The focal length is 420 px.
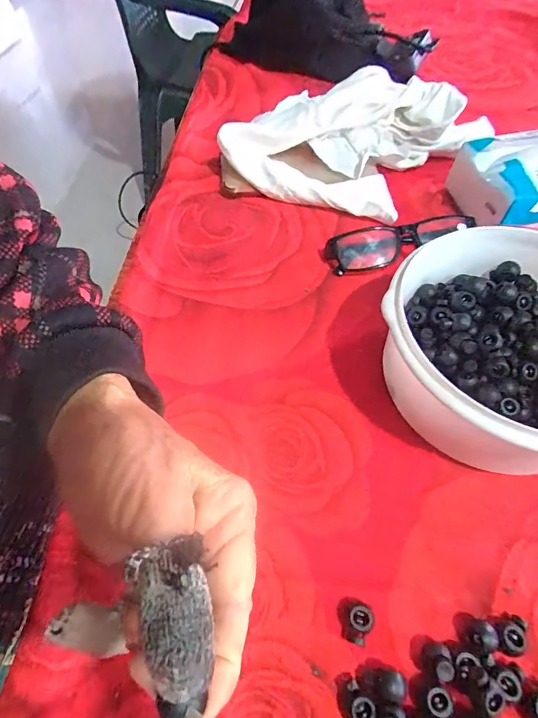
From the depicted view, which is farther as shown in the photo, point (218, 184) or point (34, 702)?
point (218, 184)

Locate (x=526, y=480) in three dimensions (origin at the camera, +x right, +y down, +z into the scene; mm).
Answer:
(163, 77, 263)

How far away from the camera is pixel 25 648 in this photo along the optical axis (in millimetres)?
205

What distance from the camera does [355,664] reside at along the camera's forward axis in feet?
0.705

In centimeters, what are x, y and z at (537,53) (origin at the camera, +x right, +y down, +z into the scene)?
(40.4, -46.1, 62.9)

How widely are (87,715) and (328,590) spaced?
13.0 cm

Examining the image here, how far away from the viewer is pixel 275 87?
56.0 cm

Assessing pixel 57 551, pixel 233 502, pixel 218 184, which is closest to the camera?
pixel 233 502

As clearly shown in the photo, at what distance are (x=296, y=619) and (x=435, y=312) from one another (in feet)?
0.707

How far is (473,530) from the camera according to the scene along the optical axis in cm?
25.0

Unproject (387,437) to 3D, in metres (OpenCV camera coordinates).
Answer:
(0.082, 0.054, 0.286)

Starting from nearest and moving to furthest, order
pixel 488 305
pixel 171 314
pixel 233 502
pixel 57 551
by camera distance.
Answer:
pixel 233 502 < pixel 57 551 < pixel 488 305 < pixel 171 314

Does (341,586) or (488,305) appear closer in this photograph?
(341,586)

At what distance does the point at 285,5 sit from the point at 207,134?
253 millimetres

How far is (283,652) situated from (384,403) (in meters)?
0.164

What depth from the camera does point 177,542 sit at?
0.146m

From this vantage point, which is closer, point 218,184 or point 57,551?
point 57,551

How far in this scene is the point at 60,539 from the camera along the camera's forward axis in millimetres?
239

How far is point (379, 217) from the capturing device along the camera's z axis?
1.311 feet

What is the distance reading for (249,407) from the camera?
0.297 m

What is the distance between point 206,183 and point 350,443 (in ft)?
0.995

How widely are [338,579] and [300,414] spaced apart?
10.6cm

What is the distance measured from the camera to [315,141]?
1.434 feet
